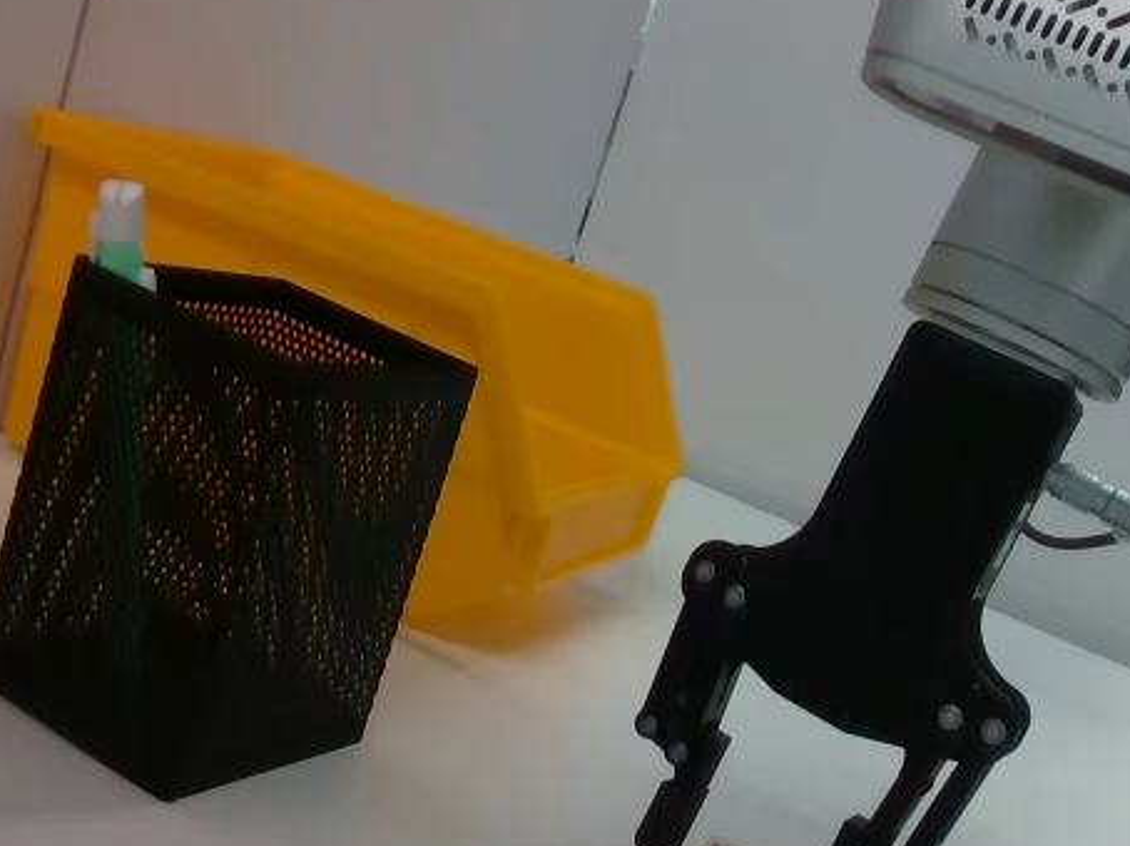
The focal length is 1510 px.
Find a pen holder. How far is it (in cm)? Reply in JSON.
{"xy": [242, 444], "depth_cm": 33.9}
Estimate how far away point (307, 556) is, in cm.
36.1
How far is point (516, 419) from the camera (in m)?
0.474
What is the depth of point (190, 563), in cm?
34.7
